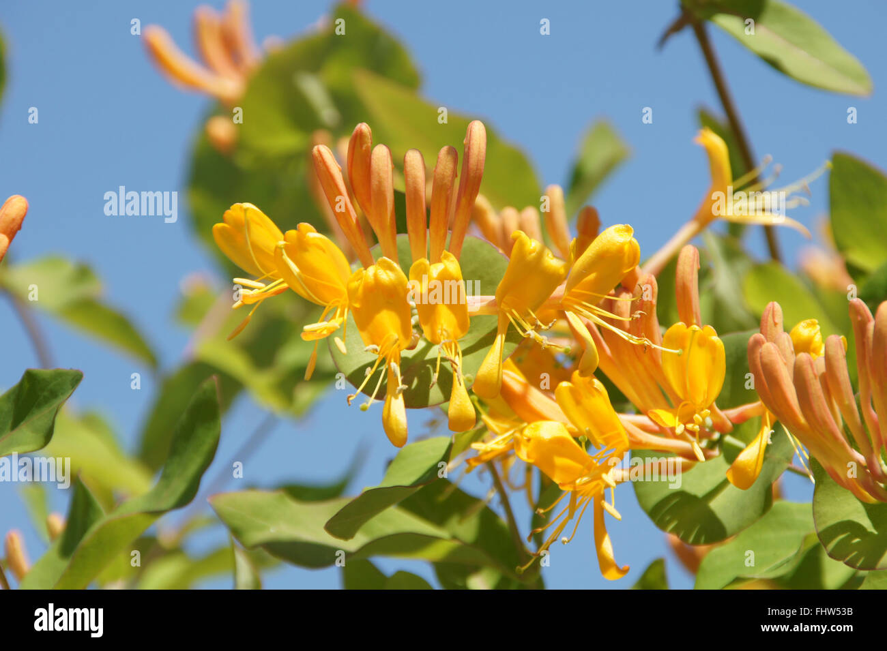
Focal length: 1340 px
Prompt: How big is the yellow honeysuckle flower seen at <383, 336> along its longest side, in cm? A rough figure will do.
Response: 4 cm

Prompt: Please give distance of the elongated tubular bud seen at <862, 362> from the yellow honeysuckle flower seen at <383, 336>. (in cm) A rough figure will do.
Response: 11 cm

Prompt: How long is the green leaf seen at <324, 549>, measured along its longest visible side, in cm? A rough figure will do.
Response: 8 cm

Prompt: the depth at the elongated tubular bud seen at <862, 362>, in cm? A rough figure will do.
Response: 32 cm

